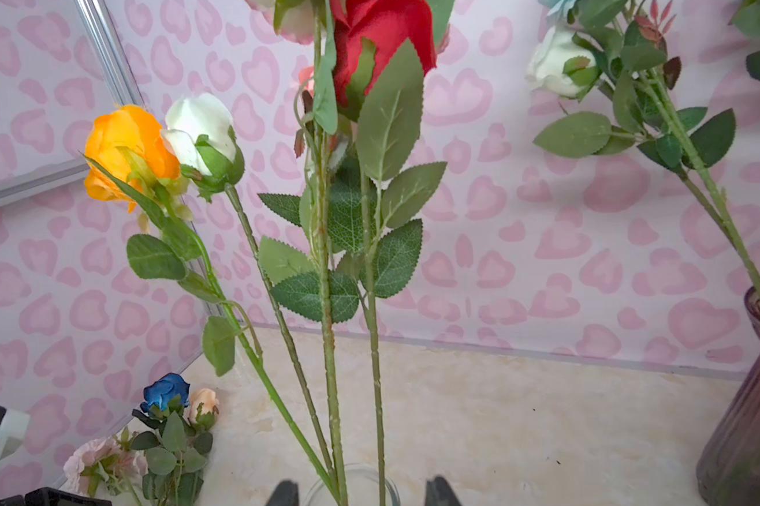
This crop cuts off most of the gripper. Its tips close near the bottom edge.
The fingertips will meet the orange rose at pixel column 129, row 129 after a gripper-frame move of 15.3 cm left, 5.4 cm up and 21.9 cm forward.
